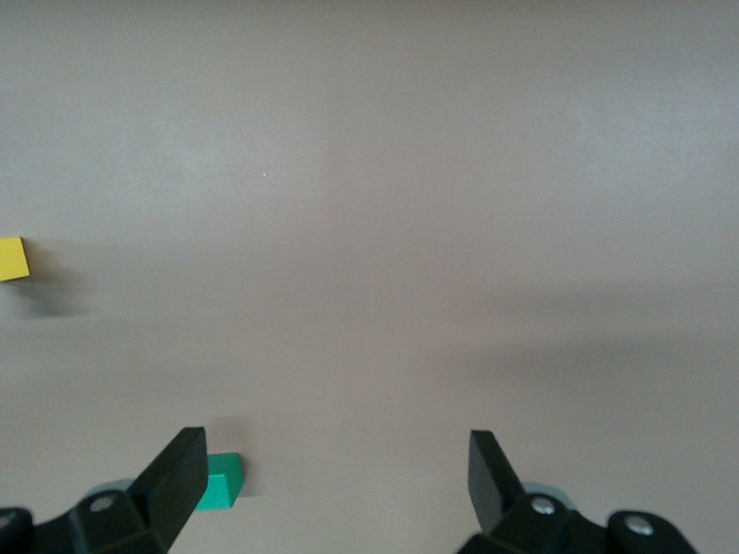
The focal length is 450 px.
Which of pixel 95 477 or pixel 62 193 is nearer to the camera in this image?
pixel 62 193

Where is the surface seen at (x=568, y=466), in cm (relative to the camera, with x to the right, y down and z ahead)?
(25.9, 24.8, 58.5)

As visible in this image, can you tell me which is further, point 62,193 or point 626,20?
point 62,193

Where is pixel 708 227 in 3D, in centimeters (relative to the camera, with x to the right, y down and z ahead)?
(40.2, -6.1, 52.9)

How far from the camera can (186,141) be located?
53.0cm

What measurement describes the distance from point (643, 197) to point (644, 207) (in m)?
0.01

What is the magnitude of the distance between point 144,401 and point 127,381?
3.4 cm

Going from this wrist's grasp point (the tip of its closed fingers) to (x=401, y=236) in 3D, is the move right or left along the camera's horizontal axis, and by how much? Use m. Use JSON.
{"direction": "right", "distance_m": 0.046}

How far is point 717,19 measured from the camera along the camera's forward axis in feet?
1.62

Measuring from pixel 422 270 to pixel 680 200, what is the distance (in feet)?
1.04

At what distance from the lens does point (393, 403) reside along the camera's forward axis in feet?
1.89

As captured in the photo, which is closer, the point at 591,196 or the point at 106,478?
the point at 591,196

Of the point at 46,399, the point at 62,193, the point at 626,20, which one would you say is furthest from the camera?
the point at 46,399

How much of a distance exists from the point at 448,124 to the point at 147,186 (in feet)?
1.21

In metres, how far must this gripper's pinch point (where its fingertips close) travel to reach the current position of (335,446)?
0.46

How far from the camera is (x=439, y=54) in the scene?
506mm

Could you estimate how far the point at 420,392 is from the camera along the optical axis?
57.4 centimetres

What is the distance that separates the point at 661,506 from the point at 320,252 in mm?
562

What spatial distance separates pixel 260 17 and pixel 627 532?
571 mm

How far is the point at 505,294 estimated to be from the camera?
550 millimetres

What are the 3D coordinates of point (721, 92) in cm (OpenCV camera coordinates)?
(39.7, -21.2, 50.5)

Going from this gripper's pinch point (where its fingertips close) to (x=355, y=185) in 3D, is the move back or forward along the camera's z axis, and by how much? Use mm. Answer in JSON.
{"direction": "forward", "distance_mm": 369}

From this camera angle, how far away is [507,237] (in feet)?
1.77

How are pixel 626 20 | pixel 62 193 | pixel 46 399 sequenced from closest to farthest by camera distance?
pixel 626 20 → pixel 62 193 → pixel 46 399

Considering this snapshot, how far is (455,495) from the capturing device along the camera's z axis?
59.7cm

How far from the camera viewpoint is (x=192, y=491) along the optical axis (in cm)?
14.2

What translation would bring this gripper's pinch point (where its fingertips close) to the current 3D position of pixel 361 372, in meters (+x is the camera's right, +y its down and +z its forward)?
(-0.003, 0.060, 0.408)
